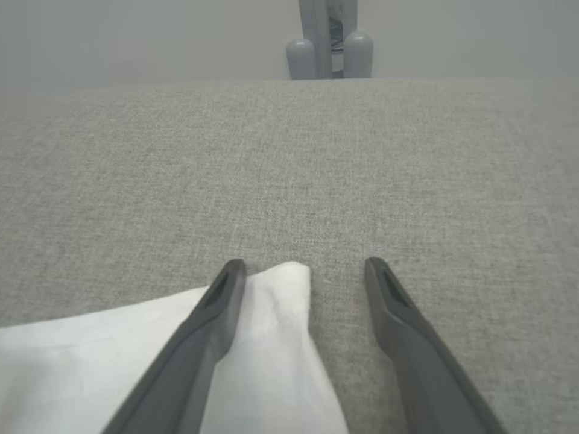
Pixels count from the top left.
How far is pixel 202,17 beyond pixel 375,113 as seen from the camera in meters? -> 0.253 metres
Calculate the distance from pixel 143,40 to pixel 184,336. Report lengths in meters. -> 0.502 metres
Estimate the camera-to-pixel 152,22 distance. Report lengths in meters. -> 0.423 metres
